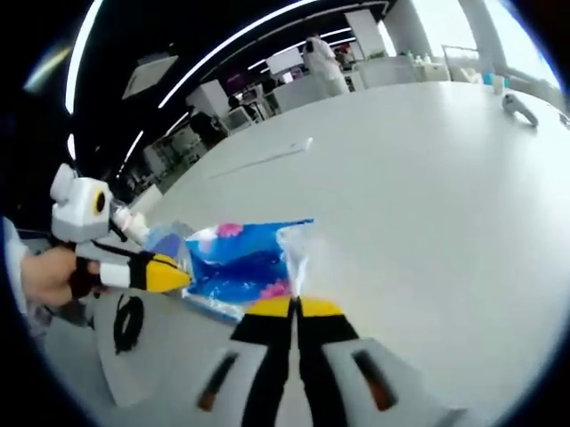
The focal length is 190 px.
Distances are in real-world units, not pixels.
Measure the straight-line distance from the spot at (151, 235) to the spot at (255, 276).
Approximately 32.2 centimeters.
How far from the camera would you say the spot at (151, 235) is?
31.8 centimeters.
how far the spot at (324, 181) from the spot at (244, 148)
Somewhere around 43.3 centimeters.
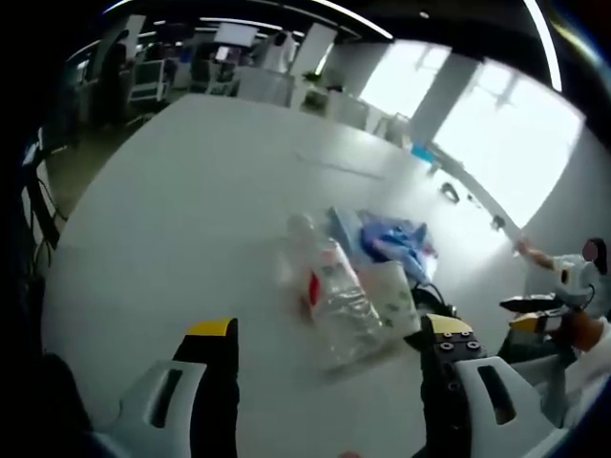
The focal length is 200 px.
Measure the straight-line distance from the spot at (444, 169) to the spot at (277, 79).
Approximately 227.6 centimeters.
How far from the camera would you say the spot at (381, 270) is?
20.3 centimeters.
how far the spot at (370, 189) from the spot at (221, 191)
Somewhere around 35.0 centimeters.
